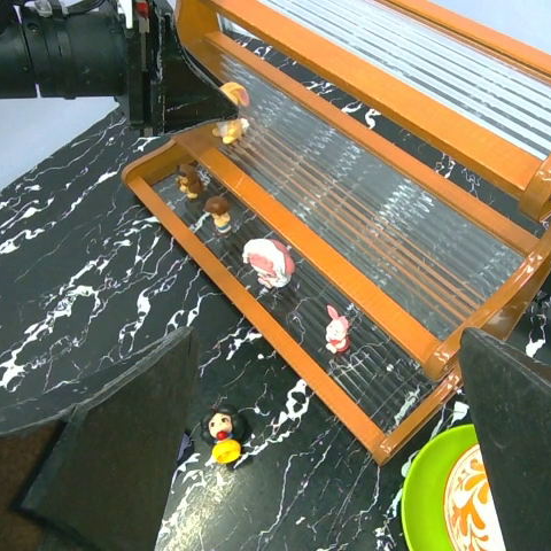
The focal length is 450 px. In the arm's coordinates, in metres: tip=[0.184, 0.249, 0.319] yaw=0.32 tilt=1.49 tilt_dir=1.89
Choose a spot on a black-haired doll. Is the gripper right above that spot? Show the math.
Black-haired doll: pixel (225, 427)
Where the gripper would land: (356, 502)
Offset right in the image ≈ -0.116 m
Offset up in the image ≈ 0.060 m
Image right, in the arm's axes = (cos(yaw), sin(yaw)) = (cos(0.32), sin(0.32)) = (0.949, 0.315)
Image up, in the arm's axes = (-sin(yaw), cos(yaw)) = (-0.315, 0.949)
Move = offset right × image right + offset up × image up = -0.116 × (0.949, 0.315) + 0.060 × (-0.315, 0.949) = (-0.129, 0.020) m
Target = tip + move = (0.184, 0.249) + (-0.129, 0.020) = (0.055, 0.269) m
Distance to move = √((-0.129)² + 0.020²) = 0.131 m
Lined up (within 0.02 m)? 0.131 ≥ 0.02, so no
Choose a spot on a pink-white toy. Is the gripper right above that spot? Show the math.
Pink-white toy: pixel (336, 330)
Where the gripper would land: (356, 502)
Offset right in the image ≈ -0.011 m
Offset up in the image ≈ 0.141 m
Image right, in the arm's axes = (cos(yaw), sin(yaw)) = (cos(0.32), sin(0.32)) = (0.949, 0.315)
Image up, in the arm's axes = (-sin(yaw), cos(yaw)) = (-0.315, 0.949)
Move = offset right × image right + offset up × image up = -0.011 × (0.949, 0.315) + 0.141 × (-0.315, 0.949) = (-0.055, 0.130) m
Target = tip + move = (0.184, 0.249) + (-0.055, 0.130) = (0.129, 0.379) m
Distance to move = √((-0.055)² + 0.130²) = 0.141 m
Lined up (within 0.02 m)? 0.141 ≥ 0.02, so no
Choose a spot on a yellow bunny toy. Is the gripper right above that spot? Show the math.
Yellow bunny toy: pixel (230, 131)
Where the gripper would land: (356, 502)
Offset right in the image ≈ -0.102 m
Offset up in the image ≈ 0.292 m
Image right, in the arm's axes = (cos(yaw), sin(yaw)) = (cos(0.32), sin(0.32)) = (0.949, 0.315)
Image up, in the arm's axes = (-sin(yaw), cos(yaw)) = (-0.315, 0.949)
Move = offset right × image right + offset up × image up = -0.102 × (0.949, 0.315) + 0.292 × (-0.315, 0.949) = (-0.189, 0.245) m
Target = tip + move = (0.184, 0.249) + (-0.189, 0.245) = (-0.005, 0.494) m
Distance to move = √((-0.189)² + 0.245²) = 0.309 m
Lined up (within 0.02 m)? 0.309 ≥ 0.02, so no
